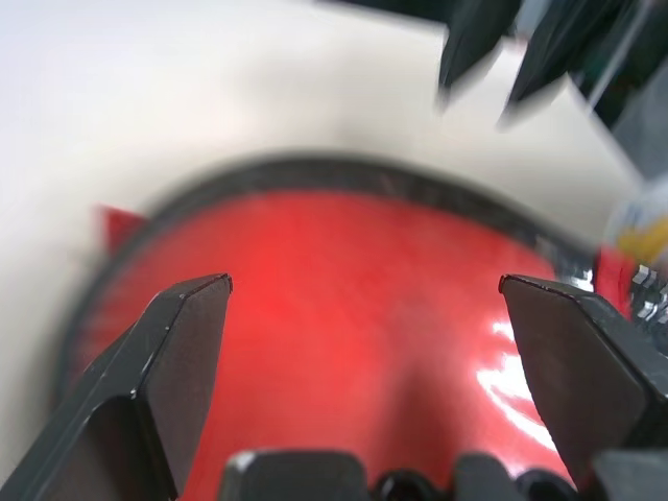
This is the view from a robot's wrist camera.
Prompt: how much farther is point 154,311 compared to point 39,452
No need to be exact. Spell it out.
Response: Two centimetres.

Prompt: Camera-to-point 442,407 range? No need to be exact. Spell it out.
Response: Fourteen centimetres.

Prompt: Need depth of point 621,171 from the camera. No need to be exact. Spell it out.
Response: Thirty-two centimetres.

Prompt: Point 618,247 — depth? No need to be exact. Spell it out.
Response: Twenty-three centimetres.

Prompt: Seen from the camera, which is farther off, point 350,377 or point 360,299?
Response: Point 360,299.

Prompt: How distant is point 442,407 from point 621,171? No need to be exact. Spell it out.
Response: Twenty-nine centimetres.

